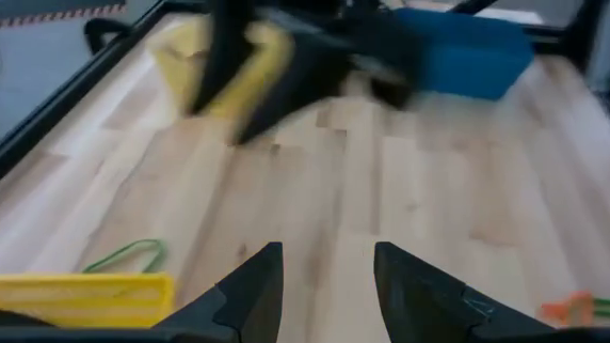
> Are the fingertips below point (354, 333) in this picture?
No.
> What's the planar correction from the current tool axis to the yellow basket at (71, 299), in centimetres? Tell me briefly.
The gripper should go 17.5 centimetres left and 10.0 centimetres down.
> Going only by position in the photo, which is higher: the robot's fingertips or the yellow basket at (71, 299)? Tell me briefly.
The robot's fingertips are higher in the photo.
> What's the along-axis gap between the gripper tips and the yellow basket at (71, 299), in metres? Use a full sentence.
Ignoring sideways offset, the yellow basket at (71, 299) is ahead of the fingertips along the gripper's pointing direction by 0.110 metres.
